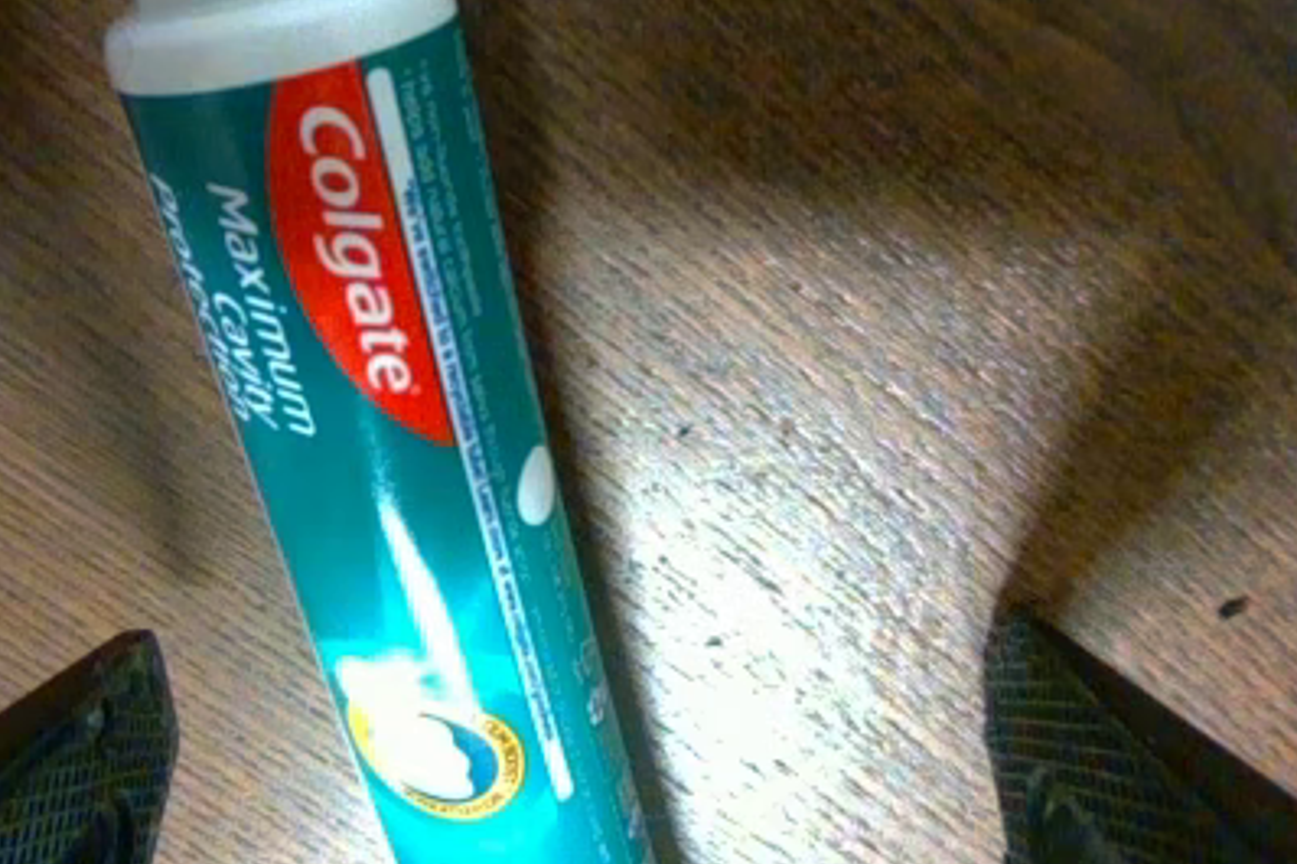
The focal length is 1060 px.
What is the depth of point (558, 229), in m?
0.086
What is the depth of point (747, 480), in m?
0.093
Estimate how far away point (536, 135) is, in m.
0.083
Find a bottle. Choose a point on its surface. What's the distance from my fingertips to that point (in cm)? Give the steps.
Where the fingertips would meet: at (545, 688), depth ≈ 9.5 cm
Bottle: at (285, 47), depth ≈ 6.0 cm
Forward = object depth - fingertip depth = 6.0 - 9.5 = -3.5 cm
Right of the fingertips ≈ -1.5 cm
Down from the fingertips ≈ -4.9 cm
Total distance = √(forward² + right² + down²) = √((-3.5)² + (-1.5)² + (-4.9)²) = 6.2 cm
